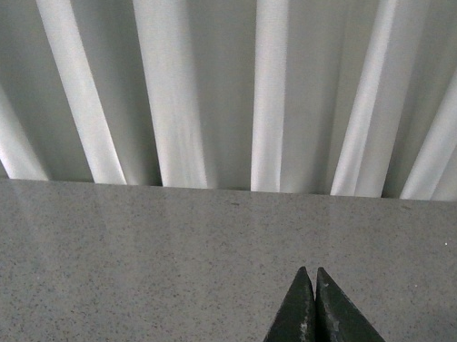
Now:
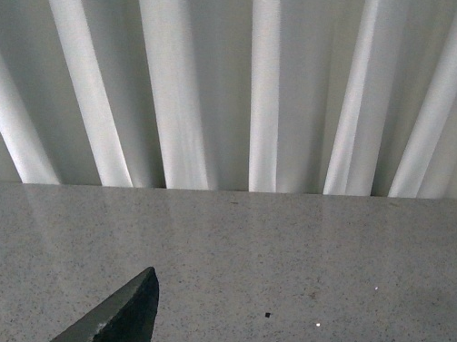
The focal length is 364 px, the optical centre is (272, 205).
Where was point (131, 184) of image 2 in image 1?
[124, 181]
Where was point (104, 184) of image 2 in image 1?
[95, 181]
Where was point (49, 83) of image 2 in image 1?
[34, 71]
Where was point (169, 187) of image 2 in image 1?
[165, 184]
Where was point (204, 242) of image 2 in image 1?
[202, 249]
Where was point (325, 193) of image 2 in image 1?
[333, 194]
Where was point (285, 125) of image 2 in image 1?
[291, 121]
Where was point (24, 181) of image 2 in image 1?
[11, 177]
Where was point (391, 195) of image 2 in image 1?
[403, 197]
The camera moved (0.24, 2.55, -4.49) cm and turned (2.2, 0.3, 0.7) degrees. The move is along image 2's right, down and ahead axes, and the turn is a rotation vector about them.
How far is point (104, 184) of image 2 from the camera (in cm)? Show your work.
Match in image 1: (95, 181)
Lens distortion: small
With the camera's turn undone = (95, 181) rotated by (-2.2, -0.3, -0.7) degrees = (93, 197)
Shift in y = 197 - 184 = 13 px
Pixels from centre = 197 - 205 = -8 px
Depth = (focal length × move down - pixels from centre × move ahead) / shift = (364 × 2.55 - (-8) × (-4.49)) / 13 = (928.2 - 35.92) / 13 = 892.28 / 13 = 68.6 cm
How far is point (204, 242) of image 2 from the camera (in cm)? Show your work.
Match in image 1: (202, 249)
Lens distortion: small
With the camera's turn undone = (202, 249) rotated by (-2.2, -0.3, -0.7) degrees = (200, 264)
Shift in y = 264 - 242 = 22 px
Pixels from centre = 264 - 205 = 59 px
Depth = (focal length × move down - pixels from centre × move ahead) / shift = (364 × 2.55 - 59 × (-4.49)) / 22 = (928.2 - (-264.91)) / 22 = 1193.11 / 22 = 54.2 cm
